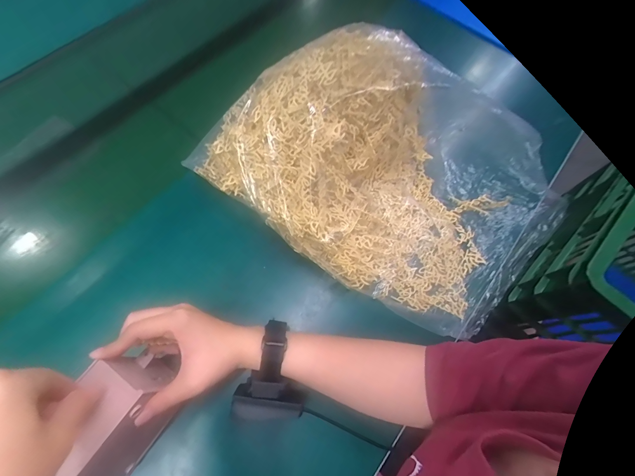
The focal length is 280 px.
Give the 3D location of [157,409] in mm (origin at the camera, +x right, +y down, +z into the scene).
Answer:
(-139, 149, 247)

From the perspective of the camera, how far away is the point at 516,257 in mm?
383

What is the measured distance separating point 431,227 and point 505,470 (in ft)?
0.89

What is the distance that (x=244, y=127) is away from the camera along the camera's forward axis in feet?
1.15

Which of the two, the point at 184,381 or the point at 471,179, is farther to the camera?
the point at 471,179

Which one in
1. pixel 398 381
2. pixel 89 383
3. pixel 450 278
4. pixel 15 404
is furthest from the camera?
pixel 450 278

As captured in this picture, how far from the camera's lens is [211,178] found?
0.41 m

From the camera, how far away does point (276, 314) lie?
36.6 cm

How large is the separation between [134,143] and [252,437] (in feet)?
1.64

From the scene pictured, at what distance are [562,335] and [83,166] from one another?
821mm

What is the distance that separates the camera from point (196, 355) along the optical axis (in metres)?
0.26

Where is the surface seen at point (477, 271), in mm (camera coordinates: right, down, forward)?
(219, 47, 390)

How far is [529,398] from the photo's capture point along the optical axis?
8.86 inches

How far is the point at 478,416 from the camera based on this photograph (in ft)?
0.77

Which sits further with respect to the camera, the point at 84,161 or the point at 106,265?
the point at 84,161

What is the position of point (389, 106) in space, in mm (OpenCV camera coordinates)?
(93, -172, 369)

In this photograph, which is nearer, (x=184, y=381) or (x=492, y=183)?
(x=184, y=381)

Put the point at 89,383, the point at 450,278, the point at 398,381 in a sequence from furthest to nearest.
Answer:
the point at 450,278 > the point at 398,381 > the point at 89,383

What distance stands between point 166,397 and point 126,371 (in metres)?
0.05

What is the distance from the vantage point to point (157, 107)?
48.9 centimetres

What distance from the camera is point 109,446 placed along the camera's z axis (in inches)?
11.16

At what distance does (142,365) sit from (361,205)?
30.3 cm

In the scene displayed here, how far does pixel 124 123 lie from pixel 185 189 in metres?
0.18
